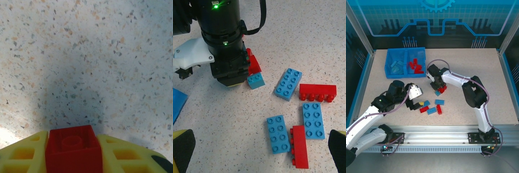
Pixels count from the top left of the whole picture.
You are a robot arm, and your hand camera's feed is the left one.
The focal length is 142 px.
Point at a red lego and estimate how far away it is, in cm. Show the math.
Position in the image: (71, 152)
Edge pixels: (46, 148), (101, 148)
Size in pixels = 101 - 46 = 55 px
Actual size ≈ 2.7 cm
Depth = focal length * actual size / size in pixels = 142 * 2.7 / 55 = 7.0 cm
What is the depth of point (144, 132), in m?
0.114
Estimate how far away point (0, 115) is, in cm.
10.2
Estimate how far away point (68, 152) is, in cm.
7.6
